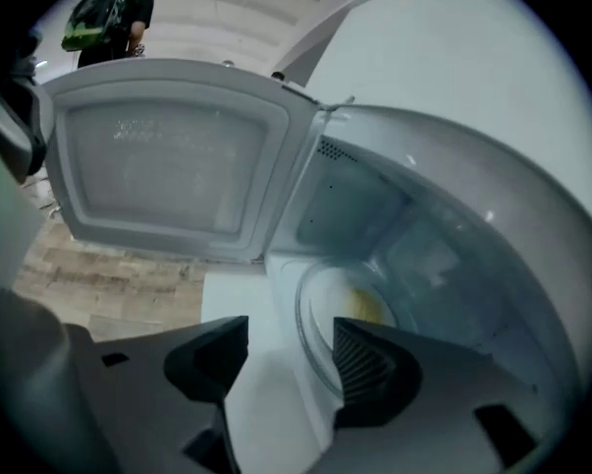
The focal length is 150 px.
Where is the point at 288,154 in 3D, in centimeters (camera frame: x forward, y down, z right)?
(14.6, -8.6, -0.8)

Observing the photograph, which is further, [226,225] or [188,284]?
[188,284]

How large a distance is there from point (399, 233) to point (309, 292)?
0.24m

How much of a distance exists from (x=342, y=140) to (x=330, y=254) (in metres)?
0.20

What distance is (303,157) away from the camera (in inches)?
5.85

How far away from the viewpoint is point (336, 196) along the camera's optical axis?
0.20 metres

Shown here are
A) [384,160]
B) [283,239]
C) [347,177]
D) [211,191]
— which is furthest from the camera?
[283,239]

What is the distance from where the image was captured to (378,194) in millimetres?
225

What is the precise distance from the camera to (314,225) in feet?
0.74

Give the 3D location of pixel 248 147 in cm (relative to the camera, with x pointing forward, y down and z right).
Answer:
(13.4, -9.1, -4.7)

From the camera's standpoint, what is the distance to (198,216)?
0.17m

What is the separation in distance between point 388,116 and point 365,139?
2.3 cm

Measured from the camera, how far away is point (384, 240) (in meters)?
0.31

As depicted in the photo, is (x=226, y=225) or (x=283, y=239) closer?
(x=226, y=225)

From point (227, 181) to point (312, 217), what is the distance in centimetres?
12.3

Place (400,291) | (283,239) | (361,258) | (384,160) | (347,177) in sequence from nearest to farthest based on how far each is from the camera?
(384,160), (347,177), (283,239), (400,291), (361,258)

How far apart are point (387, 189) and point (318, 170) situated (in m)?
0.14

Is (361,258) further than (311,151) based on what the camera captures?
Yes

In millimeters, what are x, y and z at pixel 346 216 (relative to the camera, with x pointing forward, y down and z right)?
(241, -34, 83)

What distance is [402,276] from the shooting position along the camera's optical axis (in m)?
0.27

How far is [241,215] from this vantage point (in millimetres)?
185

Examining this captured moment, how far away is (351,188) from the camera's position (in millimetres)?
203

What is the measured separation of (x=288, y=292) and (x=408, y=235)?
270 millimetres
